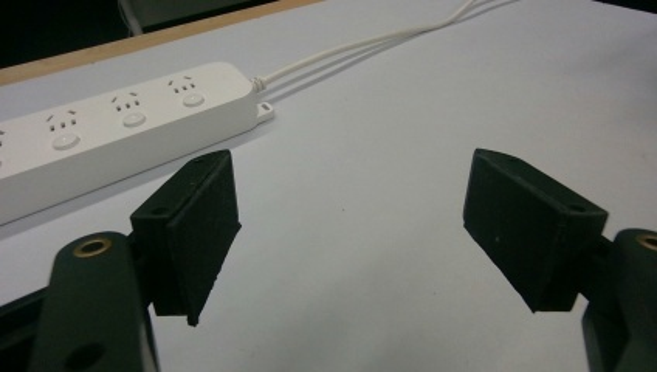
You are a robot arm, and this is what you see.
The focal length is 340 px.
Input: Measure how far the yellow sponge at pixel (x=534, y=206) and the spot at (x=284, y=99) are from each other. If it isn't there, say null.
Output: null
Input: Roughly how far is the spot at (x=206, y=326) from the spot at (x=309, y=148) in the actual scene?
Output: roughly 14.1 centimeters
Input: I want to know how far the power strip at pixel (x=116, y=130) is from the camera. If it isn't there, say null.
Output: roughly 22.1 centimeters
